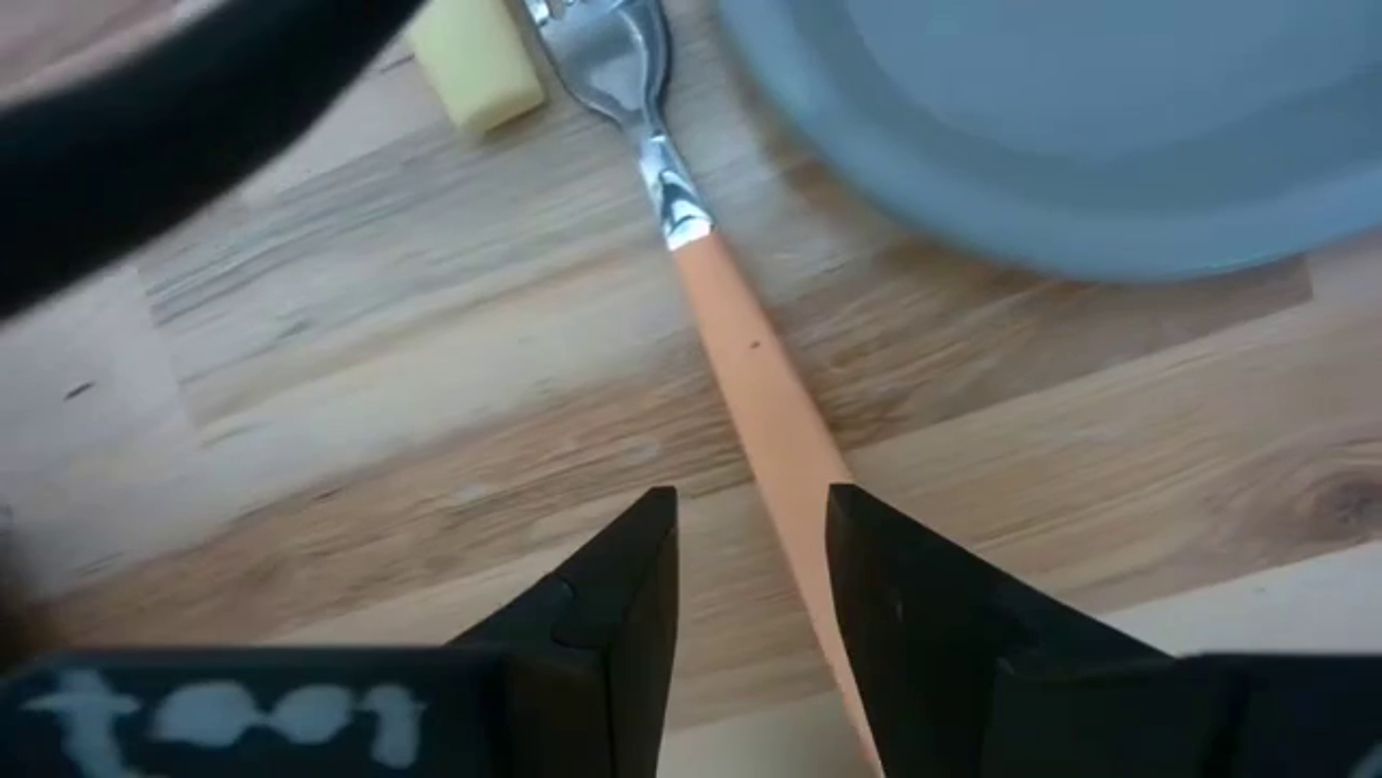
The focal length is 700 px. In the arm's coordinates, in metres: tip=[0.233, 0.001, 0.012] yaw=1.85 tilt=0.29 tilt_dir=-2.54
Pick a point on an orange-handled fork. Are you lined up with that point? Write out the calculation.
Orange-handled fork: at (735, 355)
Spot straight below the gripper: (761, 492)
Gap right in the picture ≈ -0.004 m
Gap up in the picture ≈ 0.025 m
Picture right, in the arm's axes = (cos(yaw), sin(yaw)) = (cos(1.85), sin(1.85)) = (-0.276, 0.961)
Picture up, in the arm's axes = (-sin(yaw), cos(yaw)) = (-0.961, -0.276)
Move = gap right * picture right + gap up * picture up = -0.004 * (-0.276, 0.961) + 0.025 * (-0.961, -0.276) = (-0.023, -0.011) m
Target = tip + move = (0.233, 0.001) + (-0.023, -0.011) = (0.210, -0.010) m
Length of the move = sqrt((-0.023)^2 + (-0.011)^2) = 0.025 m
Lined up (within 0.02 m)? 0.025 >= 0.02, so no
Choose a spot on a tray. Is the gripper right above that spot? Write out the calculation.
Tray: at (1037, 130)
Spot straight below the gripper: (761, 492)
Gap right in the picture ≈ 0.049 m
Gap up in the picture ≈ 0.065 m
Picture right, in the arm's axes = (cos(yaw), sin(yaw)) = (cos(1.85), sin(1.85)) = (-0.276, 0.961)
Picture up, in the arm's axes = (-sin(yaw), cos(yaw)) = (-0.961, -0.276)
Move = gap right * picture right + gap up * picture up = 0.049 * (-0.276, 0.961) + 0.065 * (-0.961, -0.276) = (-0.076, 0.029) m
Target = tip + move = (0.233, 0.001) + (-0.076, 0.029) = (0.157, 0.030) m
Length of the move = sqrt((-0.076)^2 + 0.029^2) = 0.081 m
Lined up (within 0.02 m)? 0.081 >= 0.02, so no
